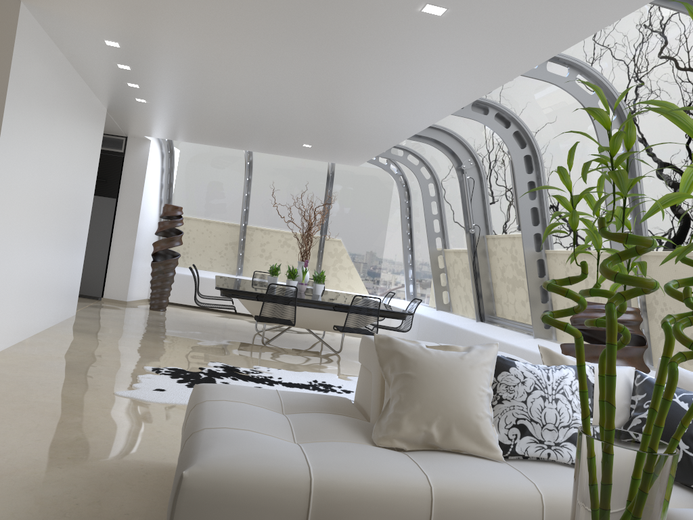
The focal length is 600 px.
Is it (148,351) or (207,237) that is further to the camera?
(207,237)

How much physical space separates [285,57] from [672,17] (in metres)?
2.93

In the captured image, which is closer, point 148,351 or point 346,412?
point 346,412

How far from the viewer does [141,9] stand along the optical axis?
14.8 ft

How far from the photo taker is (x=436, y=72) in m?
4.91

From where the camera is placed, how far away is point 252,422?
263 cm

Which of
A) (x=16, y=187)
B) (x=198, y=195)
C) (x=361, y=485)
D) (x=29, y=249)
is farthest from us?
(x=198, y=195)

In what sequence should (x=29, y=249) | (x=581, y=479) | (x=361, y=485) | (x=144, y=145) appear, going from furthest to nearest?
(x=144, y=145), (x=29, y=249), (x=361, y=485), (x=581, y=479)

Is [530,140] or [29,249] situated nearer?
[29,249]

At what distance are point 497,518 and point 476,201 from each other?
20.7ft

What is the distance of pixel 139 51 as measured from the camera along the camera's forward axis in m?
5.52

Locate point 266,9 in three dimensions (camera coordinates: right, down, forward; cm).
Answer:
(-55, -174, 415)

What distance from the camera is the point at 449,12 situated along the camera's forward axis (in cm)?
379

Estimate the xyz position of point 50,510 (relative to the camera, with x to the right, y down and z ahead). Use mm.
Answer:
(-1269, 1074, 2571)

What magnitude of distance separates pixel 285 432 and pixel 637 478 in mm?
1689

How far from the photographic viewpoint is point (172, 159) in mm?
11396

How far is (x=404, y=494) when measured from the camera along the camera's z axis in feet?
7.20

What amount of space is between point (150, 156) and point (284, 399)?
8429 mm

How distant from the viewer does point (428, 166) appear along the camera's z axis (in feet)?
31.9

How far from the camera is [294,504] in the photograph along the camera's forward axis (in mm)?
2090

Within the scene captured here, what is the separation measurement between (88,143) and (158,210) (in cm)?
380

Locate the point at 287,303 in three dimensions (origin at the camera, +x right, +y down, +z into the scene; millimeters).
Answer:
(-718, 529, 7274)

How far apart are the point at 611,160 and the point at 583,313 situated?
11.6ft
